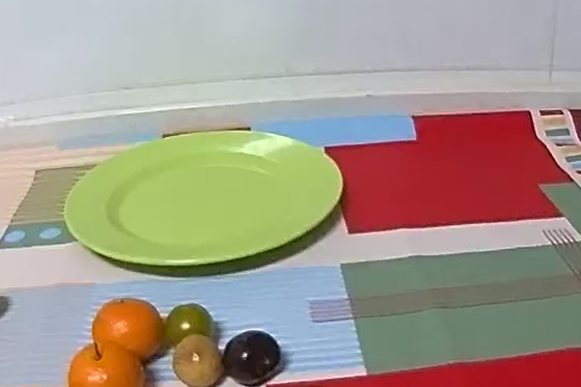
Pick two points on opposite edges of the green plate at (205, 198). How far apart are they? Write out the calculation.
True size ≈ 21.5 cm
Edge pixels: (64, 216), (342, 181)
Size in the image = √((342 - 64)² + (216 - 181)²) = 280 px
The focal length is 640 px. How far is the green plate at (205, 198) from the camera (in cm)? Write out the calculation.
Distance from the camera = focal length × true size / size in the image = 640 × 21.5 / 280 = 49.1 cm
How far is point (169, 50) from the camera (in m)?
0.57
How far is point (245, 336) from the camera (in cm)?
33.0
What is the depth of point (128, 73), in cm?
58.0
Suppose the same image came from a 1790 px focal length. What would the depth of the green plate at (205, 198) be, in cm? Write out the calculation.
Distance from the camera = focal length × true size / size in the image = 1790 × 21.5 / 280 = 137.4 cm
